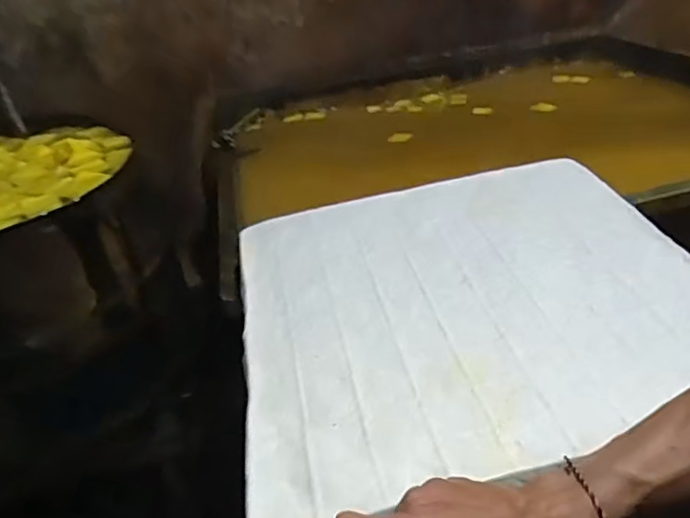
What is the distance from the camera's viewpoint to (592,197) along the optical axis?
733 millimetres

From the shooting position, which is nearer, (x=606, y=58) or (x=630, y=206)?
(x=630, y=206)

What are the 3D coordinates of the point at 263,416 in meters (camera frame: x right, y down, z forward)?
(-0.071, 0.141, 0.522)

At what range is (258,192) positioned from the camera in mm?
1542

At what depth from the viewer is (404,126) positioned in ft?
5.035

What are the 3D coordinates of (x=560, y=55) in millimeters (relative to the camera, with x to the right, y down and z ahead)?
(676, -638, 1766)

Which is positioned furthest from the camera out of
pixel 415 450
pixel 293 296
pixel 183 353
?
pixel 183 353

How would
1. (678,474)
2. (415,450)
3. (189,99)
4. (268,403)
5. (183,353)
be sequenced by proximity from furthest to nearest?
(189,99)
(183,353)
(268,403)
(415,450)
(678,474)

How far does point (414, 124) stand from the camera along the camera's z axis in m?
1.529

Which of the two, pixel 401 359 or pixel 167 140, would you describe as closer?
pixel 401 359

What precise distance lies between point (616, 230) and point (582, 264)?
0.082 metres

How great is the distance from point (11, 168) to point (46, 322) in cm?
30.2

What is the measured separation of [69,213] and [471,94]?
1163mm

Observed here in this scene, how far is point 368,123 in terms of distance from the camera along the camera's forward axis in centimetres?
157.7

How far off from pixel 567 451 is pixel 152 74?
1.458m

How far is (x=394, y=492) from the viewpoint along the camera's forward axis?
42.6 cm

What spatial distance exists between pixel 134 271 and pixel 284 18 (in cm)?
101.5

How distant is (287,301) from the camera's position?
654 millimetres

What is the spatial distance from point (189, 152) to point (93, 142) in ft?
2.074

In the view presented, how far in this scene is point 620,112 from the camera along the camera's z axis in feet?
4.377

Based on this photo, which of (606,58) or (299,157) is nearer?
(299,157)

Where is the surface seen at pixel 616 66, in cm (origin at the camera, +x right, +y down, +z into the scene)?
(82.0, -58.0, 168.1)

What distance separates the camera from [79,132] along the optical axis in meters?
1.165
